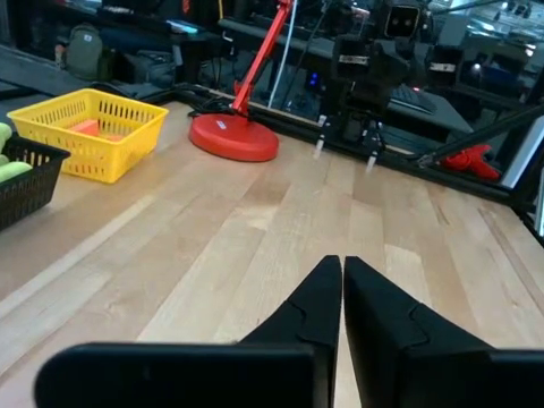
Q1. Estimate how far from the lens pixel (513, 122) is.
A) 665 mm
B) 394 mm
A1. A

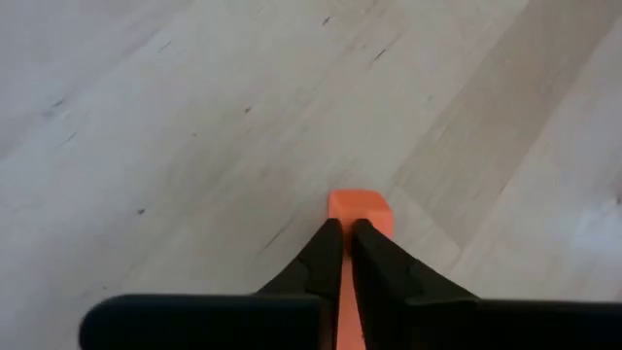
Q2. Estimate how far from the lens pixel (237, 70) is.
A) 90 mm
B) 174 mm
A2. A

